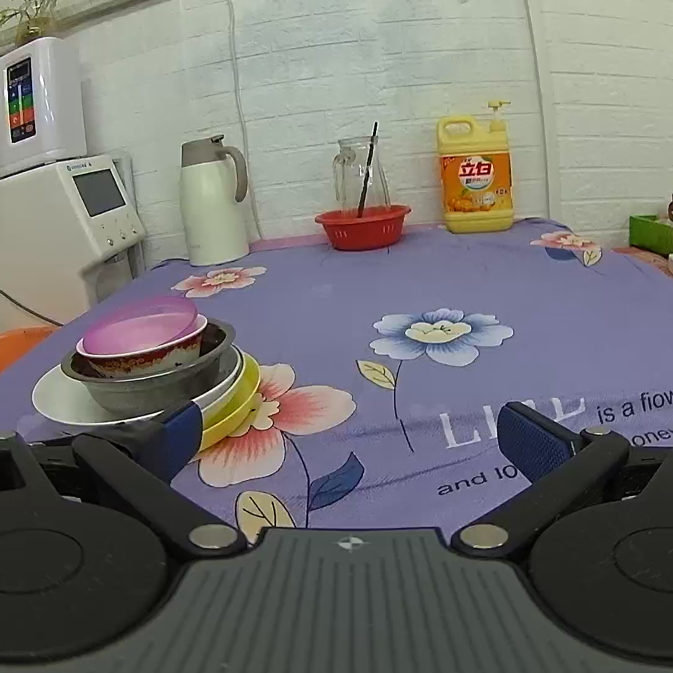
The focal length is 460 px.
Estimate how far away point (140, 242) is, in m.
1.02
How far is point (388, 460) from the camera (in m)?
0.27
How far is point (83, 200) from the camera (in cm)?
79.5
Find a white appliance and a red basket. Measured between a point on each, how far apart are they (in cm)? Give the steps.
White appliance: pixel (27, 112), depth ≈ 72.9 cm
Red basket: pixel (381, 223), depth ≈ 81.6 cm
Gap in the image plane ≈ 76.5 cm
Depth gap = 81.6 - 72.9 = 8.7 cm
Straight-line distance = √(gap in the image plane² + depth gap²) = √(76.5² + 8.7²) = 77.0 cm
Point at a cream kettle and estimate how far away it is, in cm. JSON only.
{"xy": [213, 190], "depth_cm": 86.0}
